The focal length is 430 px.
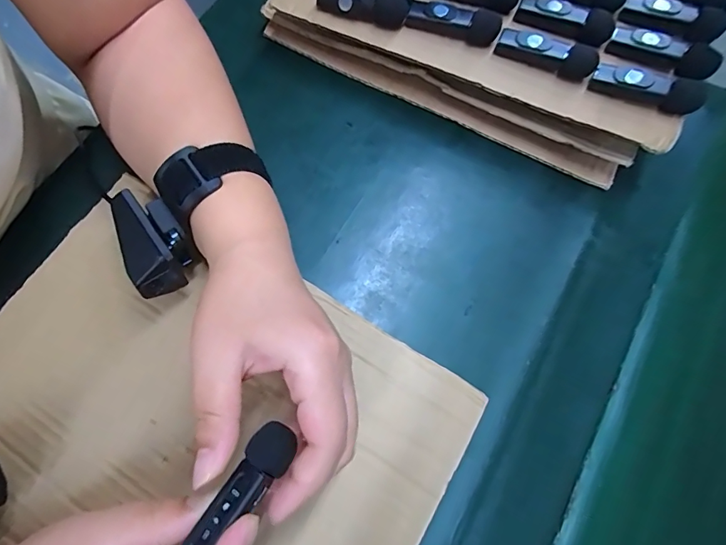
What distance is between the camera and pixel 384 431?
26.4 centimetres

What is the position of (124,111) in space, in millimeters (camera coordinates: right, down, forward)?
(-149, -100, 256)

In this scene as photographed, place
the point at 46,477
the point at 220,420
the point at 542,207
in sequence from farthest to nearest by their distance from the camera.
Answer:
the point at 542,207
the point at 46,477
the point at 220,420

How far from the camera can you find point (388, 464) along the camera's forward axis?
0.257m

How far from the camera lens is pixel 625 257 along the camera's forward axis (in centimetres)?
32.3

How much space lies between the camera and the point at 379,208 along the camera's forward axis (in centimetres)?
31.8

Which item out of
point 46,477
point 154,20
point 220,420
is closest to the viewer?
point 220,420

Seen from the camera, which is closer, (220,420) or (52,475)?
(220,420)

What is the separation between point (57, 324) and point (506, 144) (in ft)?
1.127

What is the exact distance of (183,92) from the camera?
255mm

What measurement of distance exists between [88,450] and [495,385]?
0.250 metres

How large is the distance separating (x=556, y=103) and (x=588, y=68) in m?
0.031

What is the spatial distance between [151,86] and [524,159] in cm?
26.6

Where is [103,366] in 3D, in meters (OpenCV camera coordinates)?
(-0.164, 0.059, 0.258)

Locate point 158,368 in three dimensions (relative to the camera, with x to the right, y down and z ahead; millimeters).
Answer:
(-129, 60, 260)

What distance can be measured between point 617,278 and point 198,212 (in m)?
0.282

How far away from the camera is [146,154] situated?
262 millimetres

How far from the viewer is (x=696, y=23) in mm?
316

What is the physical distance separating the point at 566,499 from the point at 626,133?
0.761 feet

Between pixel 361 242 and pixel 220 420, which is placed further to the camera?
pixel 361 242

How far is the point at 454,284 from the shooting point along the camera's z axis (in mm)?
304

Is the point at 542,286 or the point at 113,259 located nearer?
the point at 113,259

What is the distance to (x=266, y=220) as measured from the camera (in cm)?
24.1
